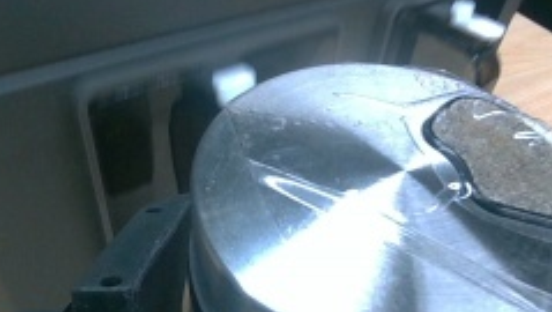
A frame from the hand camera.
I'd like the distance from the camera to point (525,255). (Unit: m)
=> 0.06
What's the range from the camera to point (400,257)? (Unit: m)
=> 0.06
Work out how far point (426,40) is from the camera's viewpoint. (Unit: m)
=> 0.22
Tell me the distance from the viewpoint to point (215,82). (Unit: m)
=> 0.15
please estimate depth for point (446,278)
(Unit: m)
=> 0.06
